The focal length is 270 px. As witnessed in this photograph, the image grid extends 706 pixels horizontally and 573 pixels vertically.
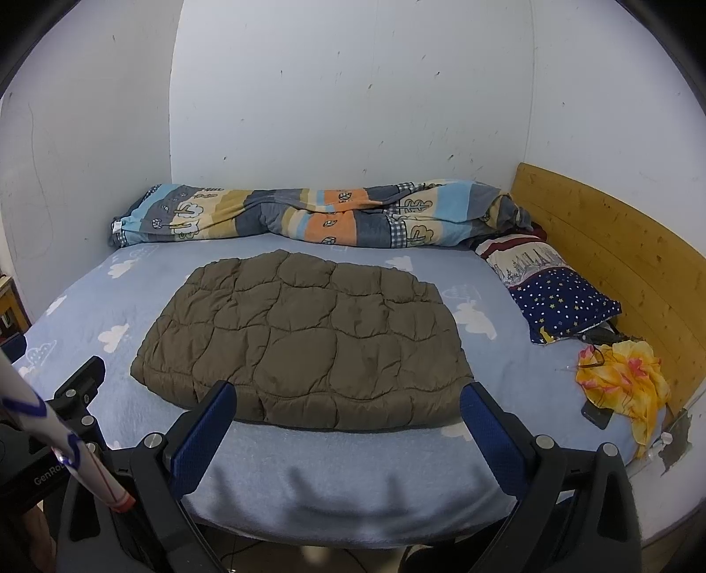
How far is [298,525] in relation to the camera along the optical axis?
0.811 feet

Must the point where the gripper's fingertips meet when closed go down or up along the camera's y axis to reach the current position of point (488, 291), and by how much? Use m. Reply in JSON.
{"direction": "up", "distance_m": 0.078}

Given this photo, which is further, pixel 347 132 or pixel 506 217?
pixel 347 132

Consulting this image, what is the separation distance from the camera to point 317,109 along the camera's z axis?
3.398 feet

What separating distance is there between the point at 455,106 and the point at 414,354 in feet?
4.195

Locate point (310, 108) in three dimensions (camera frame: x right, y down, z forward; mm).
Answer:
(-181, -931, 1030)

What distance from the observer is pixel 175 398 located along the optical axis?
327 mm

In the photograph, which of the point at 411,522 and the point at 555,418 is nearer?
the point at 411,522

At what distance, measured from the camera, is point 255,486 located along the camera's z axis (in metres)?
0.282

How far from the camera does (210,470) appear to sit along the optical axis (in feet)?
0.949

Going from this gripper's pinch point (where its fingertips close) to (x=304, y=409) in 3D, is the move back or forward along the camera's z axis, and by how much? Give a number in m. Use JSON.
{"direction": "forward", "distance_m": 0.199}

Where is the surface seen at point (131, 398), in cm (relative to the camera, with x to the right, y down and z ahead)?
(-37.9, 16.3, 33.9)

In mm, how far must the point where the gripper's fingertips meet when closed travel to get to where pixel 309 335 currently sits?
261

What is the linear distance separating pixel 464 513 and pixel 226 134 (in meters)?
1.612

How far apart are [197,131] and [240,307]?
1.280 metres

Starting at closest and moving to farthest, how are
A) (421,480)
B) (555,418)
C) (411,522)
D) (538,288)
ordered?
1. (411,522)
2. (421,480)
3. (555,418)
4. (538,288)

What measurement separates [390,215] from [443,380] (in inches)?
28.44

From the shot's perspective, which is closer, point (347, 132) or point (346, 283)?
point (346, 283)

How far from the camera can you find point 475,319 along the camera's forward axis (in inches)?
23.80

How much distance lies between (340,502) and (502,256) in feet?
2.962

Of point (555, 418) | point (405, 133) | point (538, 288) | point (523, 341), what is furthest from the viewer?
point (405, 133)

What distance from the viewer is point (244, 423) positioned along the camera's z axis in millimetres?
357

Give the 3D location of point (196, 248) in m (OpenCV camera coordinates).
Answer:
(-0.535, -0.197, 0.830)

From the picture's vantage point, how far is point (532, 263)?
29.46 inches

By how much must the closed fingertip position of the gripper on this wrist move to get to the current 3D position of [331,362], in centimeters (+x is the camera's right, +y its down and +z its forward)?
(-2.5, 4.0, 23.0)

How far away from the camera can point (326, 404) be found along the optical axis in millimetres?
328

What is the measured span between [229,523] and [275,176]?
4.516ft
